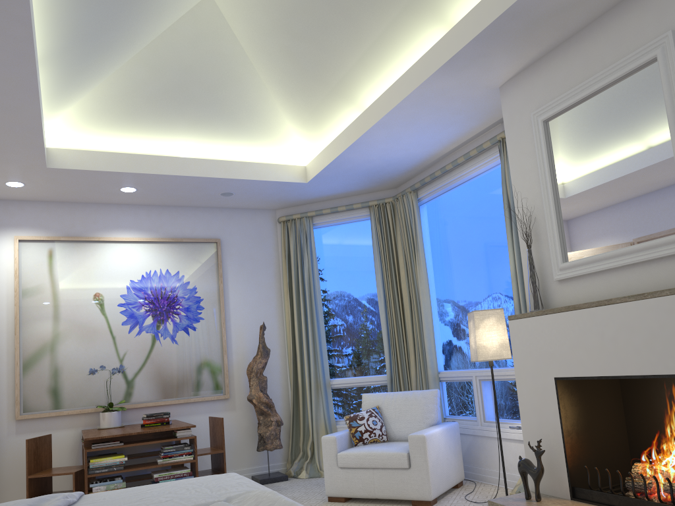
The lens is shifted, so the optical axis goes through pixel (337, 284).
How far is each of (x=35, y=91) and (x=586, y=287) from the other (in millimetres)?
3037

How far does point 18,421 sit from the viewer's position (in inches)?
179

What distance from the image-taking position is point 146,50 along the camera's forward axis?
3961 millimetres

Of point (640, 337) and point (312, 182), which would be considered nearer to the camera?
point (640, 337)

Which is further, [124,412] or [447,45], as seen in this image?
[124,412]

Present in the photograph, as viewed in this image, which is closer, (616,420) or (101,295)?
(616,420)

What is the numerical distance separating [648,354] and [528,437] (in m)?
0.90

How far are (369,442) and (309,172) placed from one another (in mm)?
2251

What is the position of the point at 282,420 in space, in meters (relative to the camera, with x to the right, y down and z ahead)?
(-0.51, 1.26, 5.41)

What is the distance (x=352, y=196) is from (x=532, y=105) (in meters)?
2.43

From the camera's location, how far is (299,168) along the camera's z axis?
16.3ft

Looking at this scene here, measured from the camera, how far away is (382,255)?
5.28 m

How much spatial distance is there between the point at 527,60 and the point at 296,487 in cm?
350

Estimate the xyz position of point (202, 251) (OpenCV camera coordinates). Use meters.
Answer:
(-1.24, -0.30, 5.35)

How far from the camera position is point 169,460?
4116 millimetres

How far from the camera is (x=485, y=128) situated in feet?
13.5

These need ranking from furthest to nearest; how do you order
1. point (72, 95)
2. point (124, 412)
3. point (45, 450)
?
point (124, 412), point (45, 450), point (72, 95)

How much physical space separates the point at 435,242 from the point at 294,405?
199 cm

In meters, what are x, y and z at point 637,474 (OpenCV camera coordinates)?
(1.43, 0.90, 2.78)

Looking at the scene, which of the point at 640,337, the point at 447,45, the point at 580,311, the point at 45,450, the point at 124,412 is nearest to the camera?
the point at 640,337

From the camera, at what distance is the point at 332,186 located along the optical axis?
5147 millimetres

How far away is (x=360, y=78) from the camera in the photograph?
3921 mm

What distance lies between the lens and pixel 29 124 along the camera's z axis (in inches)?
136
